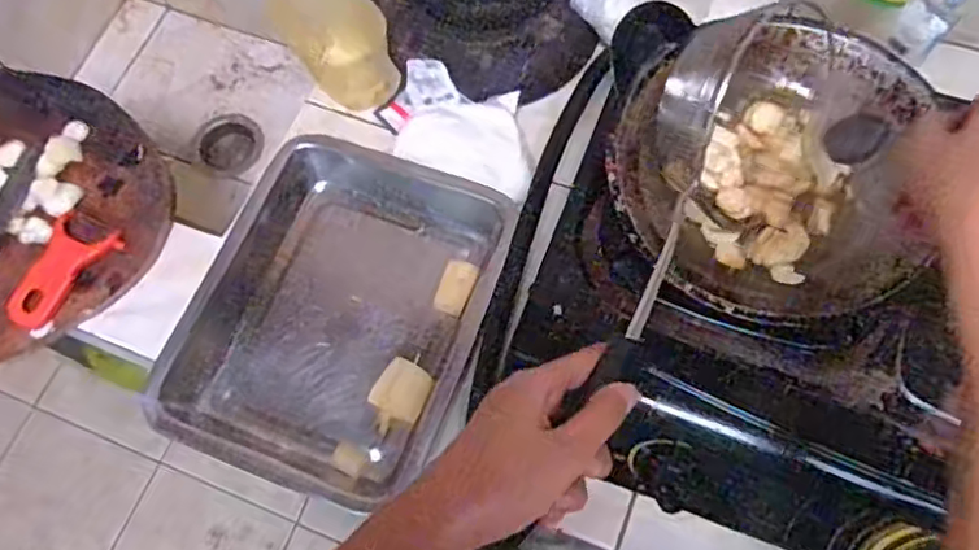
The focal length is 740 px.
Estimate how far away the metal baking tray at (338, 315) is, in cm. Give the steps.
Endpoints: (397, 157), (259, 477)
True size: about 30.9 cm
Apparent size = sqrt((397 - 259)^2 + (477 - 157)^2) = 348 px
Distance from the camera = focal length * true size / apparent size = 740 * 30.9 / 348 = 65.7 cm
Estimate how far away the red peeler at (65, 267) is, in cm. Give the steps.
Endpoints: (18, 327), (115, 232)
True size: about 12.1 cm
Apparent size = sqrt((115 - 18)^2 + (327 - 232)^2) = 136 px
Distance from the camera = focal length * true size / apparent size = 740 * 12.1 / 136 = 65.8 cm
